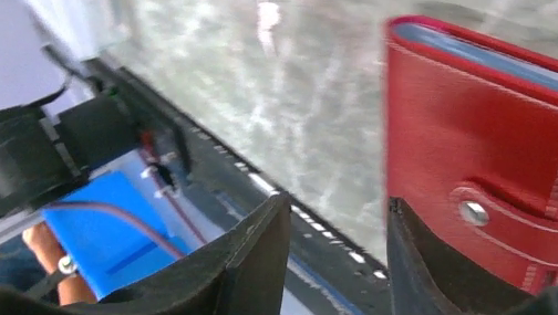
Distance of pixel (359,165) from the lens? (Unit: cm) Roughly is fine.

I'd say 24 centimetres.

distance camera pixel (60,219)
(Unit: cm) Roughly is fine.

Estimated at 68 centimetres.

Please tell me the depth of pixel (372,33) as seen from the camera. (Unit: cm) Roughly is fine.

Roughly 18 centimetres from the viewpoint.

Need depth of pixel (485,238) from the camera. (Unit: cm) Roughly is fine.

The camera is 16 centimetres from pixel (485,238).

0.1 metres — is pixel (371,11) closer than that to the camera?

Nope.

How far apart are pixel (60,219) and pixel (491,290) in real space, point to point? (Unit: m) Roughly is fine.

~0.68 metres

